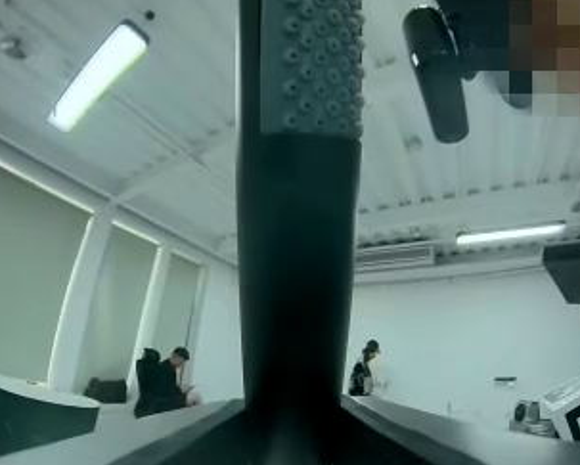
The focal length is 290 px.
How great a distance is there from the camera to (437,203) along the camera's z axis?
2.818 meters

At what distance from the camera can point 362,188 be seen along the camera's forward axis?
2.850 meters

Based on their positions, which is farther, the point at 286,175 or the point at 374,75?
the point at 374,75

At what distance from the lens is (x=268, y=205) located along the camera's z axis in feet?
0.259

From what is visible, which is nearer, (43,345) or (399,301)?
(43,345)

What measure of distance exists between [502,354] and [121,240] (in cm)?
505.0

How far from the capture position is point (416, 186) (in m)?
2.704

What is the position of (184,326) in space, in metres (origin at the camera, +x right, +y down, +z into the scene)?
(-1.518, 1.349, 3.874)

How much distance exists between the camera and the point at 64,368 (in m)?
2.407

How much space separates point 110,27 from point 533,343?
5.161m

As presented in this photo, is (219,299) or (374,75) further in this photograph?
(219,299)

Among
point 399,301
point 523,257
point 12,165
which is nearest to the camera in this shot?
point 12,165

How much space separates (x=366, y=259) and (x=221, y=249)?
2.115m

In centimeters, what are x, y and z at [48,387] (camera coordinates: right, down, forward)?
(-251.5, 159.2, 220.8)

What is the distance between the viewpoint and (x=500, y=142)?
2007mm

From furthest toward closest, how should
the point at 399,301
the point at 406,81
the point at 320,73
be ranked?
the point at 399,301 > the point at 406,81 > the point at 320,73

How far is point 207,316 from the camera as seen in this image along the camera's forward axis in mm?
4114

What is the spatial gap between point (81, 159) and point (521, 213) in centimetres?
460.1

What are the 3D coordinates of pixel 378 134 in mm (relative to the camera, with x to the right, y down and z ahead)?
(697, -777, 2204)

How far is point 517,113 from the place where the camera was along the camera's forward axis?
5.714ft

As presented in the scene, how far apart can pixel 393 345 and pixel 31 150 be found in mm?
4903

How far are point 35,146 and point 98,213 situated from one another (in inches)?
43.15

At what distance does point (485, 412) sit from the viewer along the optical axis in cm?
281.3
